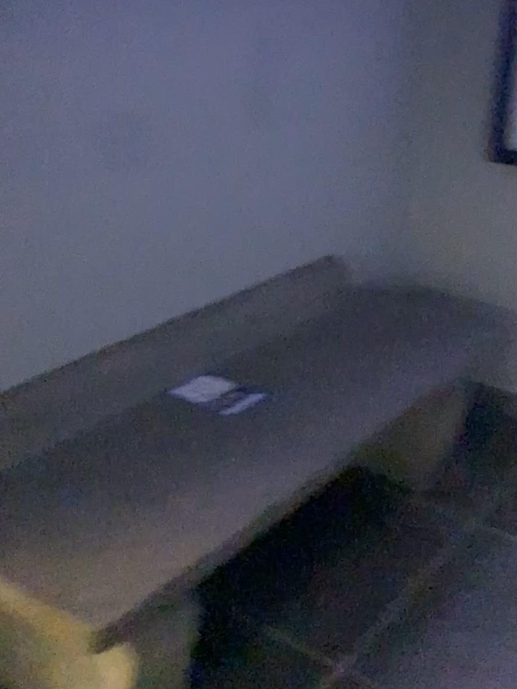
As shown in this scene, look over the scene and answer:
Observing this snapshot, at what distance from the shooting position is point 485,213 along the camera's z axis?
3035 millimetres

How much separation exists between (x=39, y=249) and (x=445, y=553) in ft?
4.32

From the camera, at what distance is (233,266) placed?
2603 mm

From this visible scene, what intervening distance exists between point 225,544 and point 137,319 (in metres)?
0.72

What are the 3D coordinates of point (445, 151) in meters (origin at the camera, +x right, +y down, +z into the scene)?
(0.62, -0.64, 3.05)

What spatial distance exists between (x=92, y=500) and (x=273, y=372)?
0.70m

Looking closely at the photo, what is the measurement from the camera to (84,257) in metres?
2.11

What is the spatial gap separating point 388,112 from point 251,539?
1.45 metres

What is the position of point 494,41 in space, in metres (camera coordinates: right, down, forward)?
(0.74, -0.95, 2.82)

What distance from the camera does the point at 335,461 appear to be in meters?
2.12

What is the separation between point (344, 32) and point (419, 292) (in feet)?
3.10

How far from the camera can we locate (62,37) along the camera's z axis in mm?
1879

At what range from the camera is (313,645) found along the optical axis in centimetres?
218

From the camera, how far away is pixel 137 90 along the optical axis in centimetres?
210

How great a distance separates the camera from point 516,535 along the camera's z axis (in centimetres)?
258

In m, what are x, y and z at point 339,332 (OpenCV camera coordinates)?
(0.24, -0.03, 2.70)

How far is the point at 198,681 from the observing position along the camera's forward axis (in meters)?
2.08
